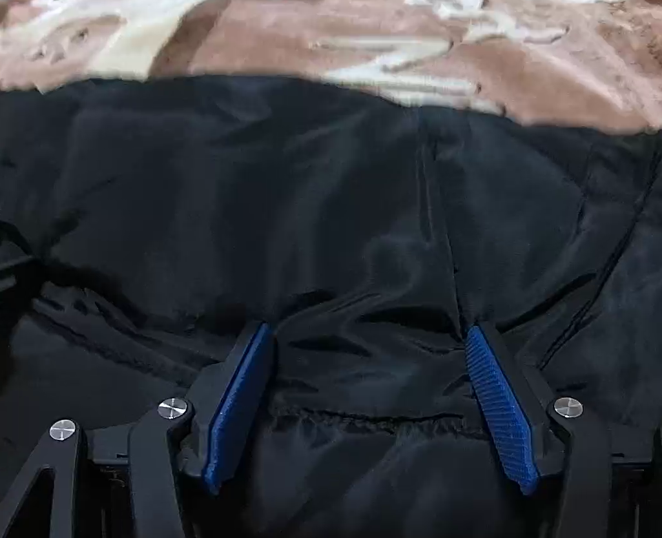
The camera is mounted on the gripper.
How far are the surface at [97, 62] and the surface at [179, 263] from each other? 44.0cm
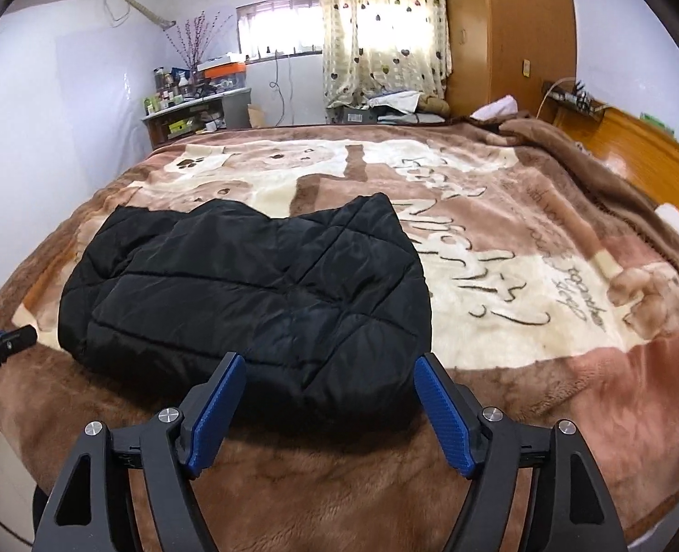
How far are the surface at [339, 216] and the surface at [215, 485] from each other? 31.9cm
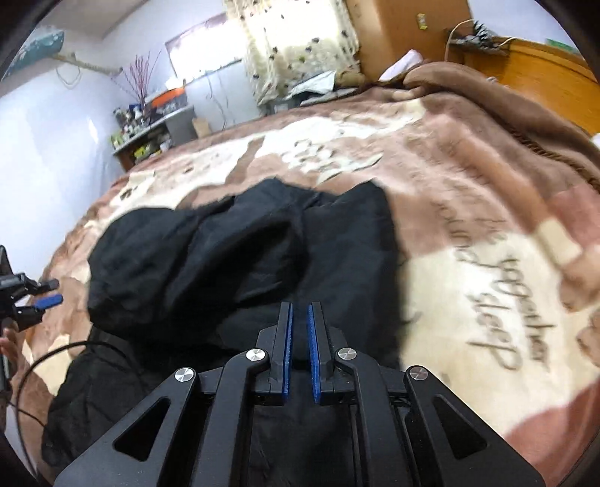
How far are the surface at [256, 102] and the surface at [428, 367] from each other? 195.2cm
